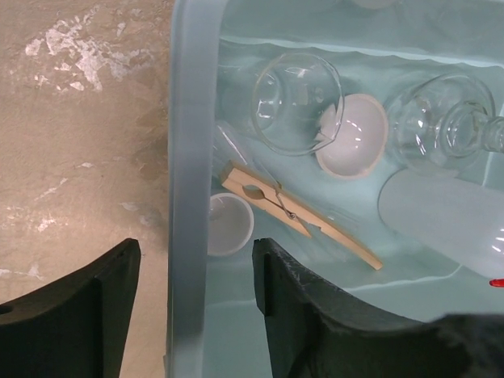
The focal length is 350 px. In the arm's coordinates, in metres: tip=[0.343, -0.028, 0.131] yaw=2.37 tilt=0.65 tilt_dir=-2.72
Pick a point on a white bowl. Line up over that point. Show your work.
White bowl: at (348, 157)
Where the gripper would land: (166, 186)
Gap right in the picture ≈ 0.141 m
Gap up in the picture ≈ 0.017 m
Picture right, in the arm's axes = (cos(yaw), sin(yaw)) = (cos(2.37), sin(2.37)) = (-0.717, 0.697)
Picture up, in the arm's axes = (-sin(yaw), cos(yaw)) = (-0.697, -0.717)
Move = gap right · picture right + gap up · picture up = 0.141 · (-0.717, 0.697) + 0.017 · (-0.697, -0.717) = (-0.113, 0.086) m
Goal = tip + move = (0.343, -0.028) + (-0.113, 0.086) = (0.230, 0.058) m
Length of the move = √((-0.113)² + 0.086²) = 0.142 m
Lined up before the move (within 0.02 m)? 0.142 ≥ 0.02, so no
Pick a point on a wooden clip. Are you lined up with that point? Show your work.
Wooden clip: at (262, 192)
Where the gripper would land: (166, 186)
Gap right in the picture ≈ 0.063 m
Gap up in the picture ≈ -0.002 m
Picture right, in the arm's axes = (cos(yaw), sin(yaw)) = (cos(2.37), sin(2.37)) = (-0.717, 0.697)
Picture up, in the arm's axes = (-sin(yaw), cos(yaw)) = (-0.697, -0.717)
Move = gap right · picture right + gap up · picture up = 0.063 · (-0.717, 0.697) + (-0.002) · (-0.697, -0.717) = (-0.044, 0.045) m
Goal = tip + move = (0.343, -0.028) + (-0.044, 0.045) = (0.299, 0.017) m
Length of the move = √((-0.044)² + 0.045²) = 0.063 m
Lined up (within 0.02 m)? 0.063 ≥ 0.02, so no
